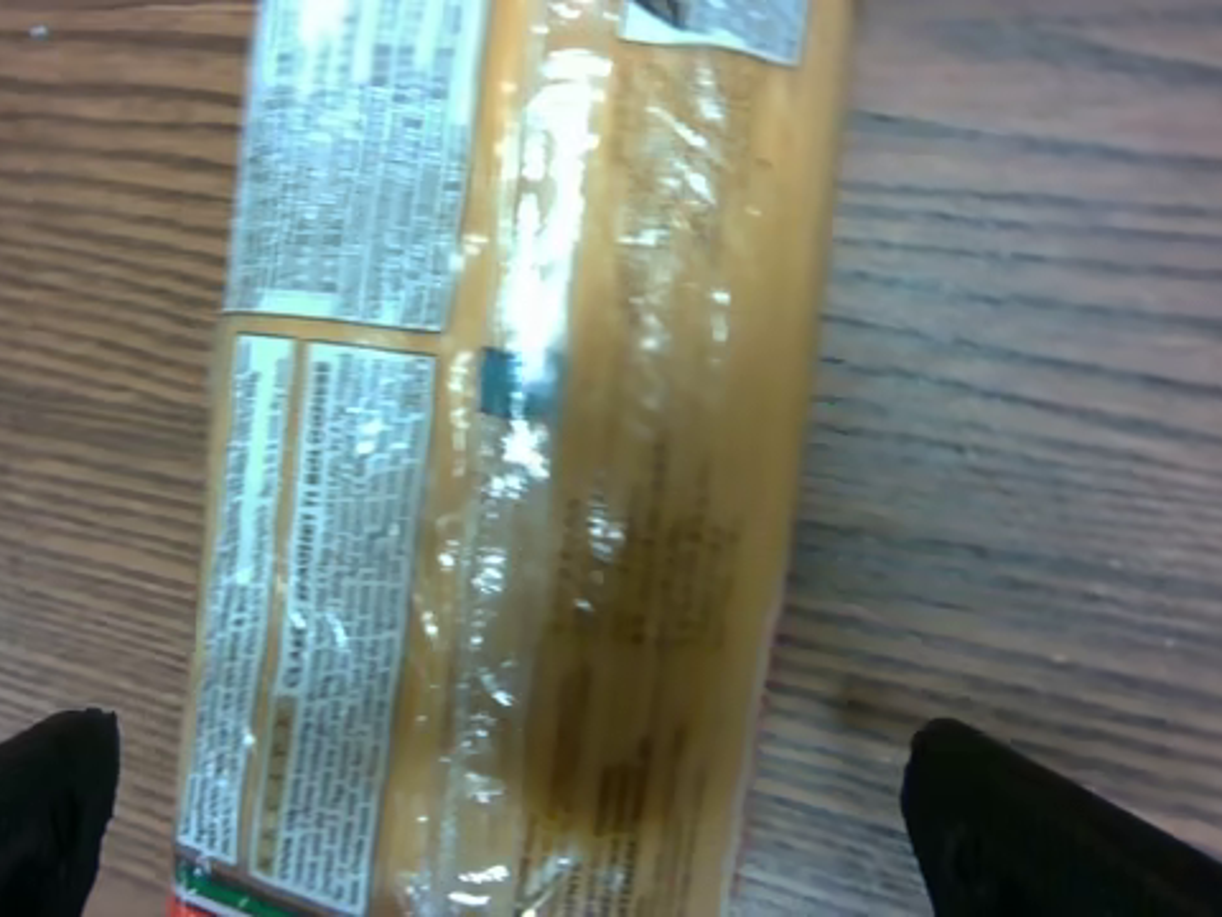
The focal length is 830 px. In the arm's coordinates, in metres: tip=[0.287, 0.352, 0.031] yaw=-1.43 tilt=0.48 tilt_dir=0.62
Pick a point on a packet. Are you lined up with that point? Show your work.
Packet: at (548, 436)
Going straight down, the gripper lands at: (524, 741)
Offset right in the image ≈ 0.002 m
Offset up in the image ≈ 0.037 m
Image right, in the arm's axes = (cos(yaw), sin(yaw)) = (cos(-1.43), sin(-1.43)) = (0.140, -0.990)
Image up, in the arm's axes = (-sin(yaw), cos(yaw)) = (0.990, 0.140)
Move = offset right × image right + offset up × image up = 0.002 × (0.140, -0.990) + 0.037 × (0.990, 0.140) = (0.037, 0.003) m
New position = tip + move = (0.287, 0.352) + (0.037, 0.003) = (0.324, 0.355) m
Distance to move = √(0.037² + 0.003²) = 0.037 m
Lined up (within 0.02 m)? 0.037 ≥ 0.02, so no
